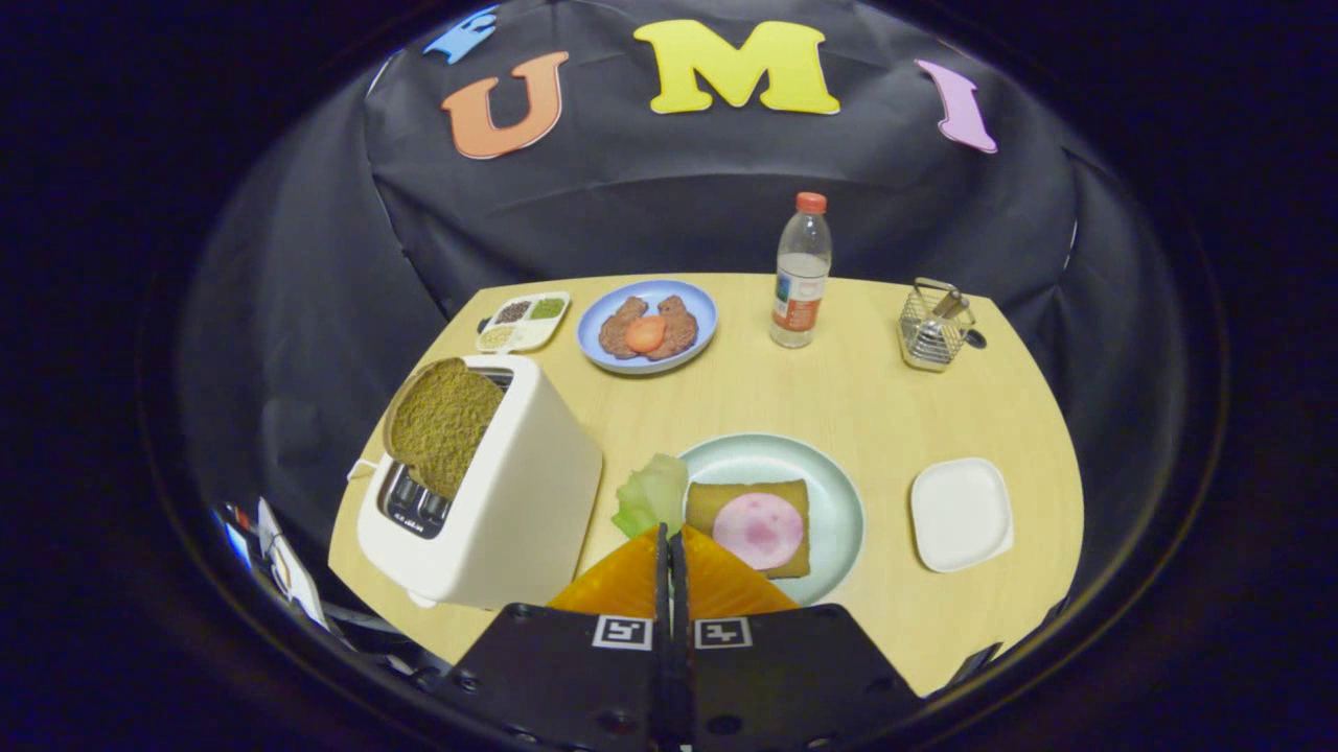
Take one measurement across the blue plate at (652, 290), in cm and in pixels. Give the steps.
True size ≈ 20.1 cm
Edge pixels: (580, 344), (716, 310)
Apparent size = √((716 - 580)² + (344 - 310)²) = 140 px
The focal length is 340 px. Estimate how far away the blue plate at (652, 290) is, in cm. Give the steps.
Distance from the camera = focal length × true size / apparent size = 340 × 20.1 / 140 = 48.8 cm
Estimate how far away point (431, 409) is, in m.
0.169
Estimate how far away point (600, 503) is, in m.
0.303
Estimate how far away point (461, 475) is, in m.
0.168
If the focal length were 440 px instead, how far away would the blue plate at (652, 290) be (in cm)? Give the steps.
Distance from the camera = focal length × true size / apparent size = 440 × 20.1 / 140 = 63.2 cm
